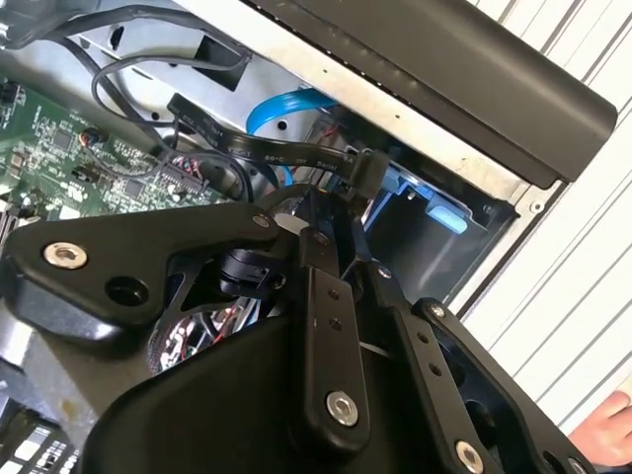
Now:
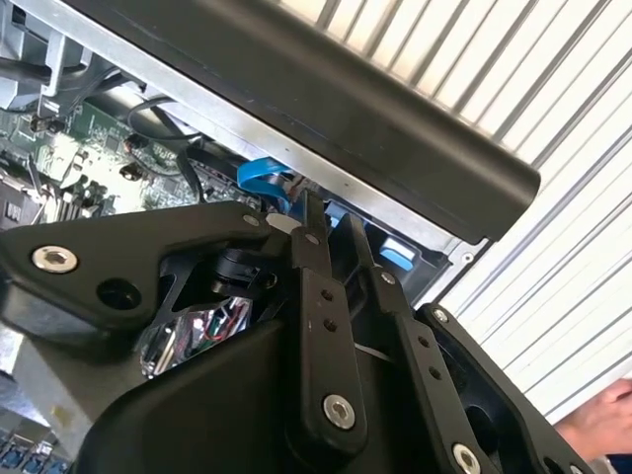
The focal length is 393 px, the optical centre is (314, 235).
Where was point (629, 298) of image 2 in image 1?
[627, 295]
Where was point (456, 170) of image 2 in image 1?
[527, 95]
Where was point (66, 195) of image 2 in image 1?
[1, 202]
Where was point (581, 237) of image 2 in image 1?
[579, 232]
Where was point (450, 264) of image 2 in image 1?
[517, 216]
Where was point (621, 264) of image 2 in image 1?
[618, 258]
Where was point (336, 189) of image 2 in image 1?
[384, 122]
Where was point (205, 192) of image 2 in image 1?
[177, 194]
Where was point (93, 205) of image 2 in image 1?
[33, 216]
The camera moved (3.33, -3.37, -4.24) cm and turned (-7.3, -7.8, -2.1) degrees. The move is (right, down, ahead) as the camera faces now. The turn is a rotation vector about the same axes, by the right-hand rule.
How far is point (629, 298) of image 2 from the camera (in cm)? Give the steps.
In image 1: (627, 295)
Lens distortion: small
With the camera's turn undone = (627, 295) rotated by (7.3, 7.8, 2.1) degrees = (718, 263)
Shift in x = 718 - 629 = 89 px
Pixels from centre = 718 - 314 = 404 px
Depth = (focal length * move right - pixels from centre * move ahead) / shift = (393 * 3.33 - 404 * (-4.24)) / 89 = (1308.69 - (-1712.96)) / 89 = 3021.65 / 89 = 34.0 cm
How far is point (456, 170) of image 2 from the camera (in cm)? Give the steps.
In image 1: (527, 95)
Lens distortion: small
With the camera's turn undone = (527, 95) rotated by (7.3, 7.8, 2.1) degrees = (625, 29)
Shift in x = 625 - 456 = 169 px
Pixels from centre = 625 - 314 = 311 px
Depth = (focal length * move right - pixels from centre * move ahead) / shift = (393 * 3.33 - 311 * (-4.24)) / 169 = (1308.69 - (-1318.64)) / 169 = 2627.33 / 169 = 15.5 cm
